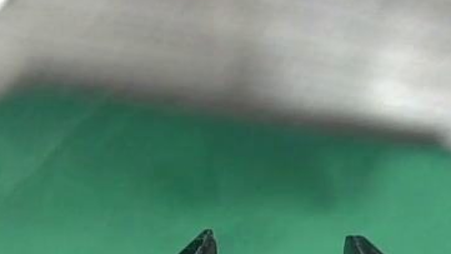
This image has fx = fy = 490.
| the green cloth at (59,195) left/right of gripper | Left. |
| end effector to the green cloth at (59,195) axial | 1.7 centimeters. |
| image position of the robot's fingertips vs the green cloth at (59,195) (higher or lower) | Lower. |
